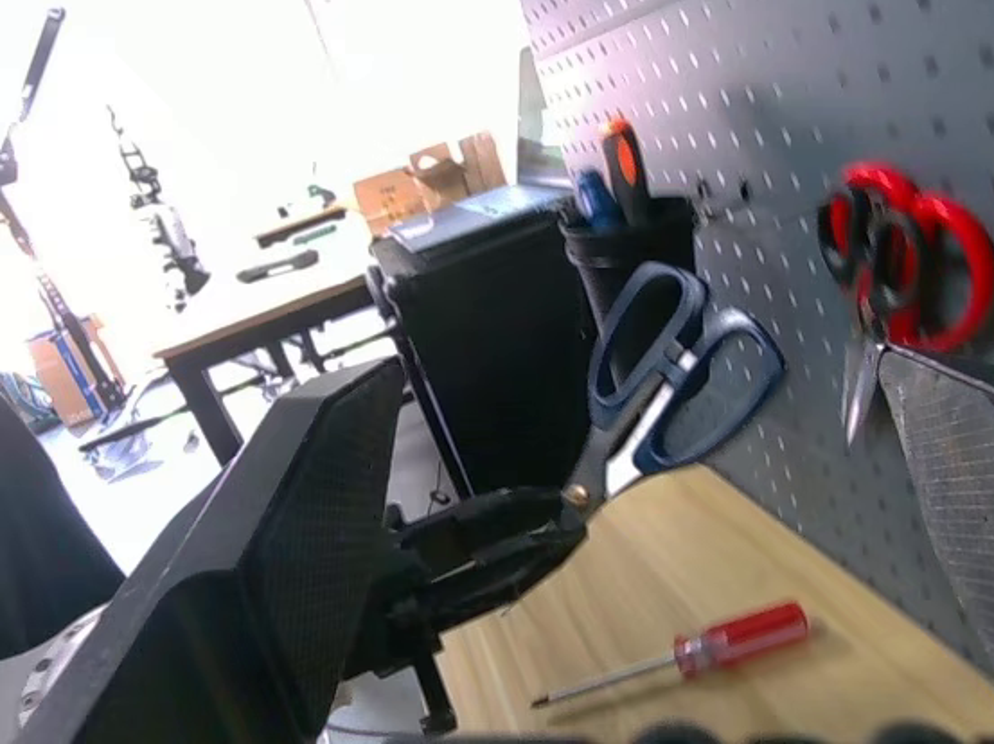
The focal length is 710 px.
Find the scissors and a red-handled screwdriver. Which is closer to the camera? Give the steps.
Scissors: at (885, 230), depth: about 29.6 cm
Red-handled screwdriver: at (745, 637), depth: about 43.2 cm
Compare the depths: 29.6 < 43.2
Answer: scissors
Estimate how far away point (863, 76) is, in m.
0.299
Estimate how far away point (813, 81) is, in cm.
32.8
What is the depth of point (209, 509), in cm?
6.8
